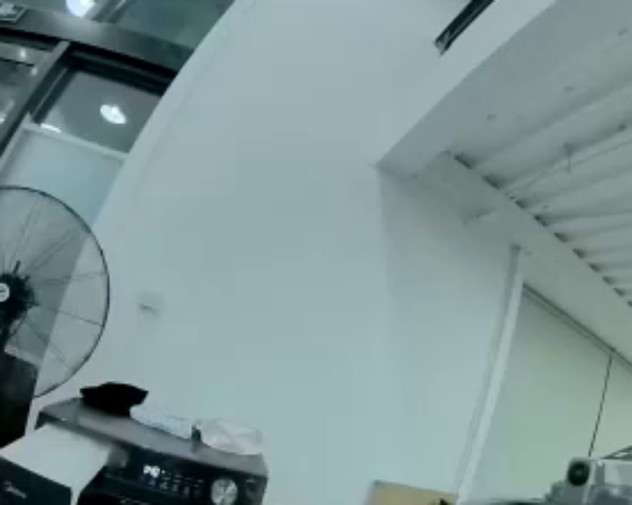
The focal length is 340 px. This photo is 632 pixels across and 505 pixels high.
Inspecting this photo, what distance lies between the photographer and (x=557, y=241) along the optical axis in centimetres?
221.7

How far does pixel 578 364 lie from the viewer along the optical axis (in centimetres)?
233.9

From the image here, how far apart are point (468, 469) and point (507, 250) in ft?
4.842

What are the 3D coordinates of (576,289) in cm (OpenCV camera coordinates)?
(204.1, 18.8, 230.1)

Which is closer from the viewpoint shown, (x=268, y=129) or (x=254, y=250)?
(x=254, y=250)

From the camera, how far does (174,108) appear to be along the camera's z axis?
176.3 cm

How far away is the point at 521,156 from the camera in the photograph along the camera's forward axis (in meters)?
1.856

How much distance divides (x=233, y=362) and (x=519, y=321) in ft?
6.559

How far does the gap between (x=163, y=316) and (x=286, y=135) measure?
44.07 inches

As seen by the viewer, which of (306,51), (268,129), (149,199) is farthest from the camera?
(306,51)

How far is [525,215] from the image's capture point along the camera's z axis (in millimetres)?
2151

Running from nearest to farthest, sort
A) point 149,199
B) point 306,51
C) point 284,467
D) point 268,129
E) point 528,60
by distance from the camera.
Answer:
point 528,60 < point 284,467 < point 149,199 < point 268,129 < point 306,51

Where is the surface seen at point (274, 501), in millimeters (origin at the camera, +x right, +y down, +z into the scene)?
(-217, 1158, 1340)

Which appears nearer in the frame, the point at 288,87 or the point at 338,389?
the point at 338,389

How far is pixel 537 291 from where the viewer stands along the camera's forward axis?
2354 mm

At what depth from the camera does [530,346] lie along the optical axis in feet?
7.231

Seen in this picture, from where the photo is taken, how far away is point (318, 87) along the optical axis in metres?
2.037

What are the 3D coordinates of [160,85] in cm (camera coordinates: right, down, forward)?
(-100.5, -112.7, 219.3)

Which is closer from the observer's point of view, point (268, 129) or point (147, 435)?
point (147, 435)

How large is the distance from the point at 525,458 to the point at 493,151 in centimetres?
213.4

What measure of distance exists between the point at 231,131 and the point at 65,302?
1.139 meters

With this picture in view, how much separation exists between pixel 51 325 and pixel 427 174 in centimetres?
204.0

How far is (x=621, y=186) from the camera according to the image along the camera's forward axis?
5.291ft
